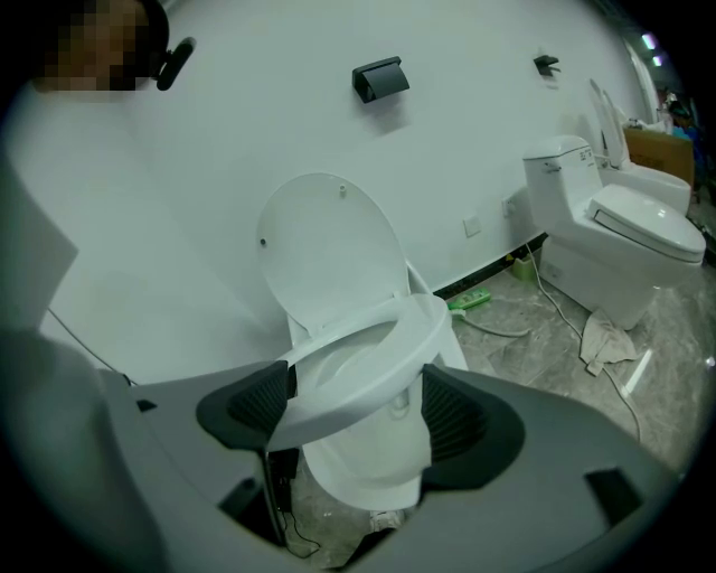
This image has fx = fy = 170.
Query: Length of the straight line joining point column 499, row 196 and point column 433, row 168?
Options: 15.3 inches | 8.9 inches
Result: 15.3 inches
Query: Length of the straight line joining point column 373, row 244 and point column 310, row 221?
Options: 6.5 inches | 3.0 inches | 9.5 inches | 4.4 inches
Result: 6.5 inches
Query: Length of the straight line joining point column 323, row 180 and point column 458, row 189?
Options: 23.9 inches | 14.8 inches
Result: 23.9 inches
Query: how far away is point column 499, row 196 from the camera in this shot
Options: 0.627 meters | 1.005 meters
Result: 0.627 meters
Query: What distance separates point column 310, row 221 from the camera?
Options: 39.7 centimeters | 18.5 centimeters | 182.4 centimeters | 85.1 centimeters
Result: 39.7 centimeters
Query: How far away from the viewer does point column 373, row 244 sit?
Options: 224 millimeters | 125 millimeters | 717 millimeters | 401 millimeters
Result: 401 millimeters
